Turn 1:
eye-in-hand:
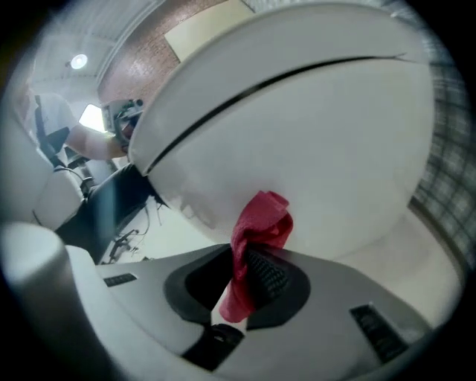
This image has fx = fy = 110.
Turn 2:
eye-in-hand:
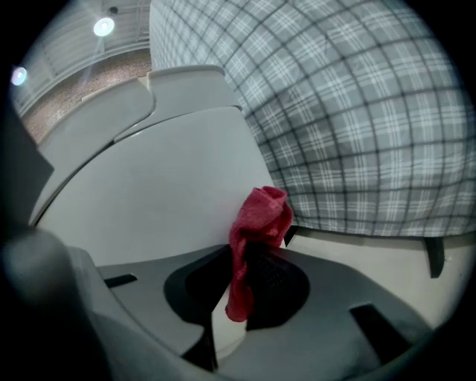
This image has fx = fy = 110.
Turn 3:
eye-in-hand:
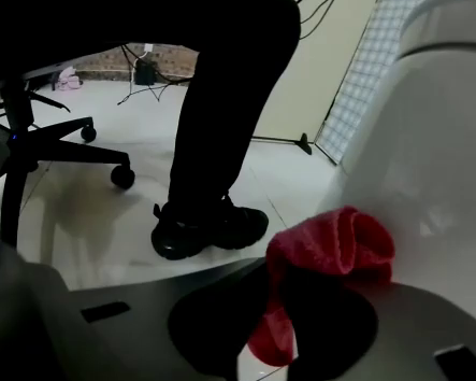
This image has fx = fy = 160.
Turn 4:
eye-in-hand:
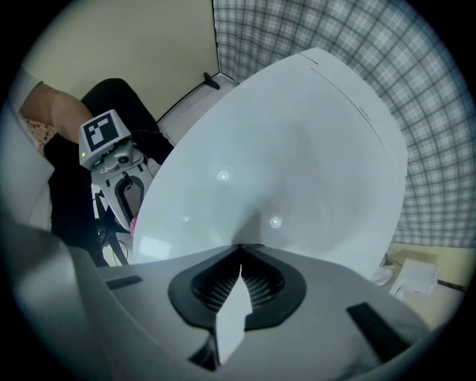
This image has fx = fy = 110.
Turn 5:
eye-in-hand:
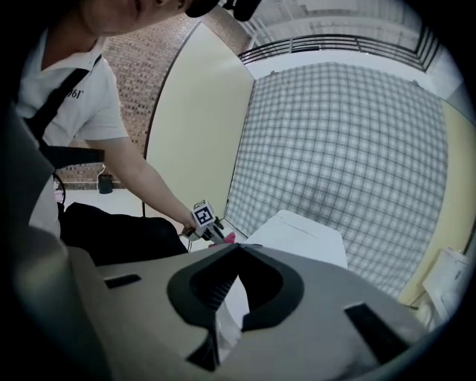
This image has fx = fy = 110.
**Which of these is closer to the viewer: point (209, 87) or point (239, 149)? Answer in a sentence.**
Of the two, point (209, 87) and point (239, 149), the one nearest the camera is point (209, 87).

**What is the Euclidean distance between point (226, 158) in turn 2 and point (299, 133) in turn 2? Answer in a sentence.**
The distance separating point (226, 158) in turn 2 and point (299, 133) in turn 2 is roughly 18.2 cm.

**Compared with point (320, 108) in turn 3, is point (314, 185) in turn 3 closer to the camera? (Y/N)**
Y

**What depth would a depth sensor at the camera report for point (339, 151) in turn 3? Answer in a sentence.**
Along the camera's viewing axis, point (339, 151) in turn 3 is 81.2 cm out.

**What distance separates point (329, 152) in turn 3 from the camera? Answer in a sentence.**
The estimated depth of point (329, 152) in turn 3 from the camera is 89.3 cm.

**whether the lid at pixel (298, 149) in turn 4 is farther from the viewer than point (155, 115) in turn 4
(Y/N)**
N

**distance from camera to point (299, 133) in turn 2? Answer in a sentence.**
Seen from the camera, point (299, 133) in turn 2 lies at a depth of 20.8 cm.

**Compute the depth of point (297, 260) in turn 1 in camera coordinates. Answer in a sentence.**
The distance from the camera to point (297, 260) in turn 1 is 6.1 cm.

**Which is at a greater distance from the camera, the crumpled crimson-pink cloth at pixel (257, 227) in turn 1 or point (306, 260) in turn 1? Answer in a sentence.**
Seen from the camera, of the crumpled crimson-pink cloth at pixel (257, 227) in turn 1 and point (306, 260) in turn 1 the further one is the crumpled crimson-pink cloth at pixel (257, 227) in turn 1.

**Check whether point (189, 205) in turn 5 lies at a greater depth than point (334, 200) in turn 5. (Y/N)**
Y

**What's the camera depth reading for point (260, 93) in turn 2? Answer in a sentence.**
The depth of point (260, 93) in turn 2 is 20.7 cm.

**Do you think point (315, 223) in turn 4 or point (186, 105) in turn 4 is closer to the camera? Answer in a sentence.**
From the camera's viewpoint, the closer of point (315, 223) in turn 4 and point (186, 105) in turn 4 is point (315, 223) in turn 4.

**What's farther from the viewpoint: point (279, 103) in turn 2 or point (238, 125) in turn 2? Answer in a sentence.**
When point (279, 103) in turn 2 and point (238, 125) in turn 2 are compared by camera distance, the farther is point (279, 103) in turn 2.

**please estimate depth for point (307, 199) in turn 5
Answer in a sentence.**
The camera sees point (307, 199) in turn 5 at a depth of 68.3 cm.

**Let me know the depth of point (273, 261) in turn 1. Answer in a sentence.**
Seen from the camera, point (273, 261) in turn 1 lies at a depth of 6.6 cm.

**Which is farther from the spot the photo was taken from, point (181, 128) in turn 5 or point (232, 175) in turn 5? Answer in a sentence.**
In terms of distance to the camera, between point (181, 128) in turn 5 and point (232, 175) in turn 5 the larger belongs to point (232, 175) in turn 5.

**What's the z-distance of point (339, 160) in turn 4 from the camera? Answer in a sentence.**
The distance between the camera and point (339, 160) in turn 4 comes out to 12.4 cm.

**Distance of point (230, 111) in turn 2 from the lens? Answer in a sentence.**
Seen from the camera, point (230, 111) in turn 2 lies at a depth of 12.8 cm.

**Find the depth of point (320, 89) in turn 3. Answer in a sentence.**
The depth of point (320, 89) in turn 3 is 79.2 cm.

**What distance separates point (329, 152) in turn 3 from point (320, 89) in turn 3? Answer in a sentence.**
Measured in 3D, the distance from point (329, 152) in turn 3 to point (320, 89) in turn 3 is 40.1 cm.

